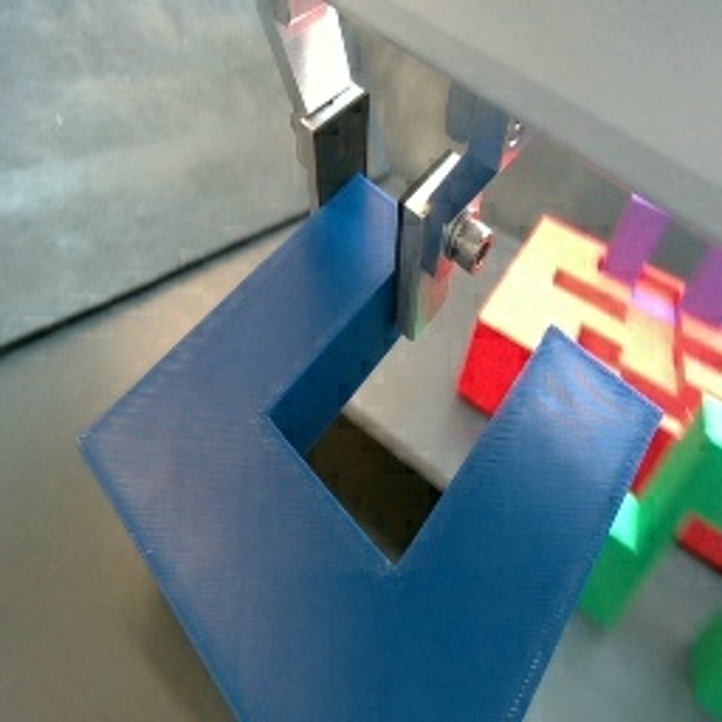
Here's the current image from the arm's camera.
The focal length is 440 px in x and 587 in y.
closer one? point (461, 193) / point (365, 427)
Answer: point (461, 193)
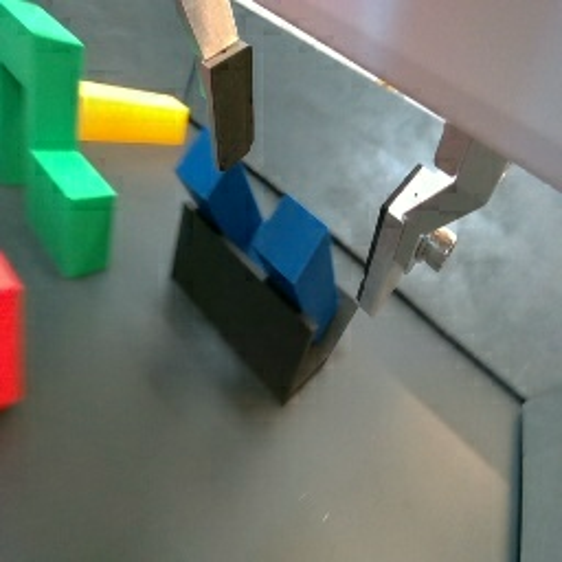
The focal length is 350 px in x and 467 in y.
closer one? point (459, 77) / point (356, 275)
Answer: point (459, 77)
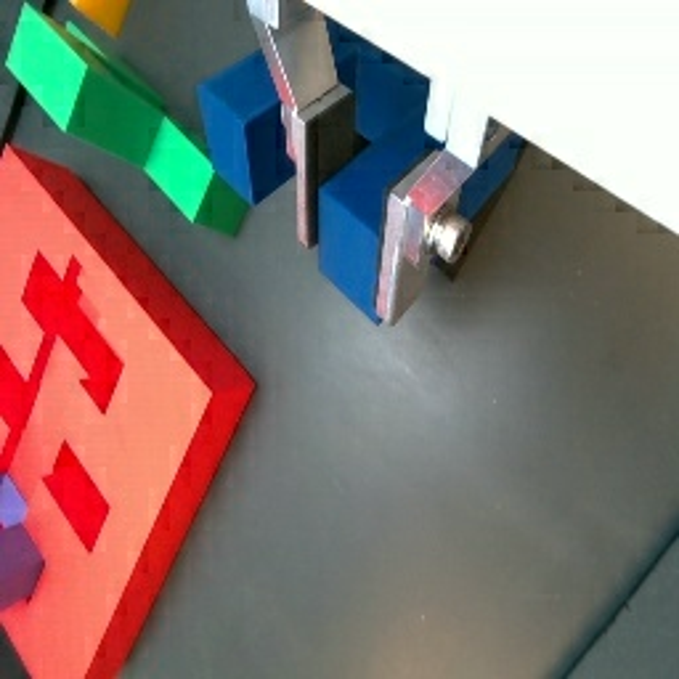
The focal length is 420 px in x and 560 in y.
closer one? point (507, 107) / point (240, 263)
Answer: point (507, 107)
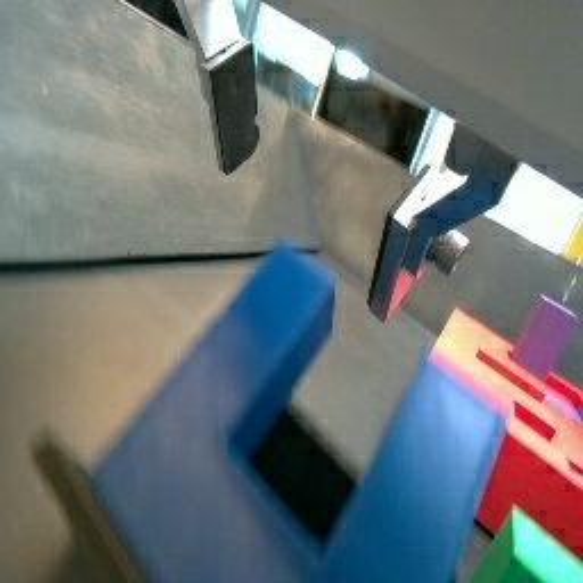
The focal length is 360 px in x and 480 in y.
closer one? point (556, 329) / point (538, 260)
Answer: point (556, 329)
